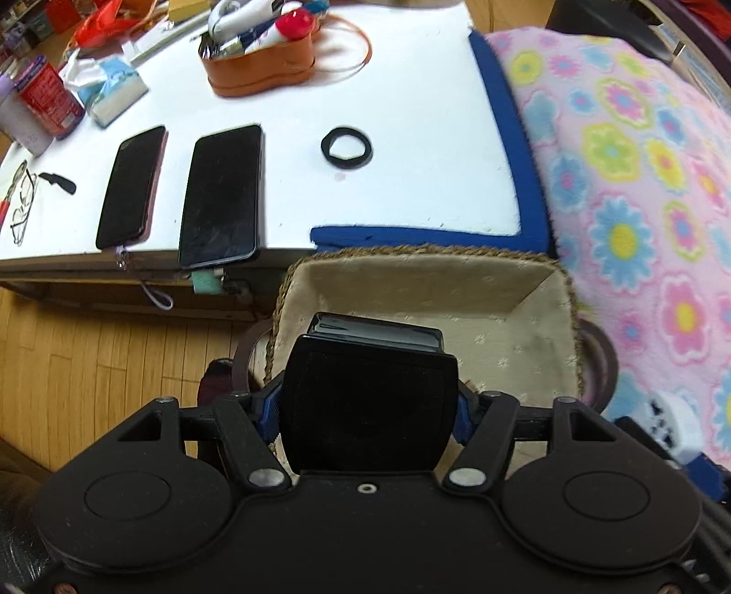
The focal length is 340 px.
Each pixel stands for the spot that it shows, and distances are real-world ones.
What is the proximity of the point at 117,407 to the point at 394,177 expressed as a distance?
649 millimetres

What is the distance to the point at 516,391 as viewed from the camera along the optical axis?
298 millimetres

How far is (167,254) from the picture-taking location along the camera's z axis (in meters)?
0.299

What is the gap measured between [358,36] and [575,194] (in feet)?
1.177

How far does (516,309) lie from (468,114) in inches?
8.65

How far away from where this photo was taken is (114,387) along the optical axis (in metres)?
0.522

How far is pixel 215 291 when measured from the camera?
1.066 ft

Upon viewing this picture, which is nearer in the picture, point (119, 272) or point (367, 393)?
point (367, 393)

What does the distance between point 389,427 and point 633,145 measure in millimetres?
334

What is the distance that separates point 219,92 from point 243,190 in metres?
0.177

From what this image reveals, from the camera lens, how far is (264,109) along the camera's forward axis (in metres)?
0.334

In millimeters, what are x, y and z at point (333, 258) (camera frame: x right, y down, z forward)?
(-28, -31, 263)

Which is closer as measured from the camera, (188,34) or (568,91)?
(568,91)

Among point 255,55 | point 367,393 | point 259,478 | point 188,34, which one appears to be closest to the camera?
point 259,478

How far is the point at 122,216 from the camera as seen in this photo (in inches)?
11.28

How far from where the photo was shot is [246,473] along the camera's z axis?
0.060 m

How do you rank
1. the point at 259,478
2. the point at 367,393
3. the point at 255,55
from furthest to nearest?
1. the point at 255,55
2. the point at 367,393
3. the point at 259,478

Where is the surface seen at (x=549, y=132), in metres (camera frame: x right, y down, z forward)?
(0.185, -0.170, 0.285)

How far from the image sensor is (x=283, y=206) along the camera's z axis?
0.978ft

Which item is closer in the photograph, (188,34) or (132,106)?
(132,106)

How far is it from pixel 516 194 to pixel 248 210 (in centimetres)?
25.1

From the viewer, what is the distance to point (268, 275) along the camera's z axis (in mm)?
320

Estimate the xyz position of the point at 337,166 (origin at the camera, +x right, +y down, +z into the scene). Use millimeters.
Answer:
(-30, -126, 309)
